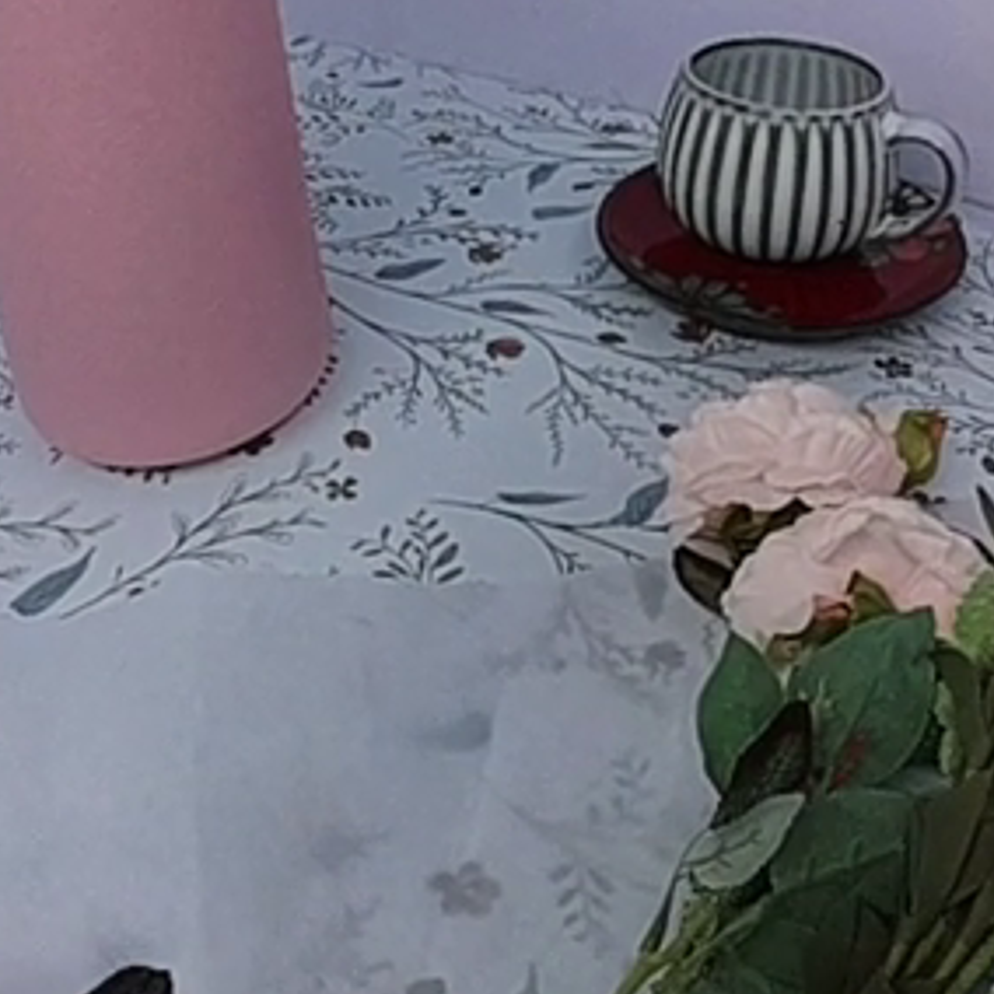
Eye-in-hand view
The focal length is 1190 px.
To slide the pink vase toward the centre of the photo, which side of it should you push on, right or left?

Left

A robot must reject the incorrect claim about distance to the camera. Which does it reject: the pink vase is nearer or the grey striped mug is nearer?

The grey striped mug is nearer

With x increasing to the right across the image, is the x-coordinate of the grey striped mug greater than that of the pink vase?

Yes

If the lens is focused on the pink vase, should I tell the photographer to turn the focus farther or nearer to sharpen the grey striped mug?

Farther

In a per-half count of items, which half's total, right or left, does the grey striped mug add to?

Right

